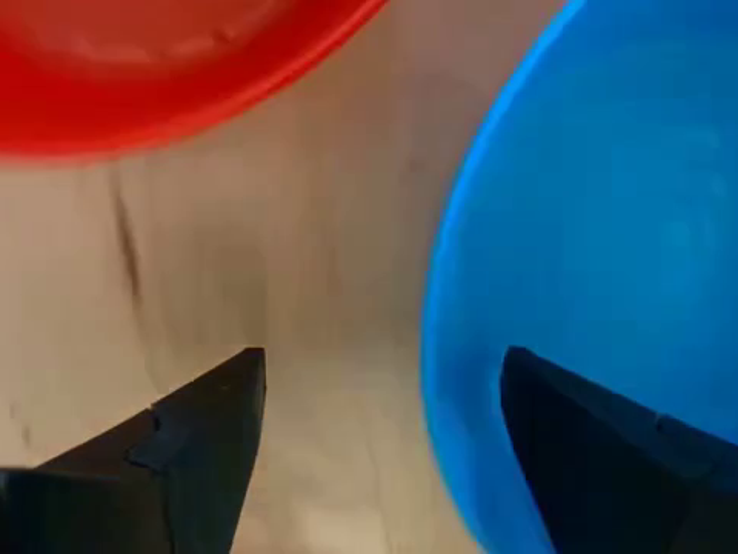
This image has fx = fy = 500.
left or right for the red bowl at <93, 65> left
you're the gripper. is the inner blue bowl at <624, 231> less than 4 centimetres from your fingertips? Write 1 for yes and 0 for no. 0
